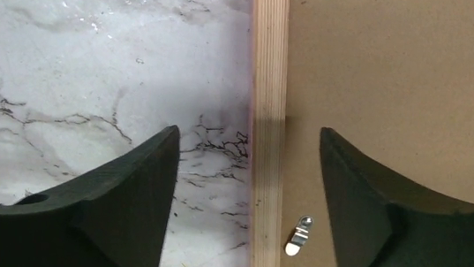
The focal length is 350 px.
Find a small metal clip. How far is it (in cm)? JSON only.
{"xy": [300, 237], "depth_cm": 18.3}
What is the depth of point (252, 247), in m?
0.176
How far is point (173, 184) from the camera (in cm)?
13.7
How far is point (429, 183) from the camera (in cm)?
18.7
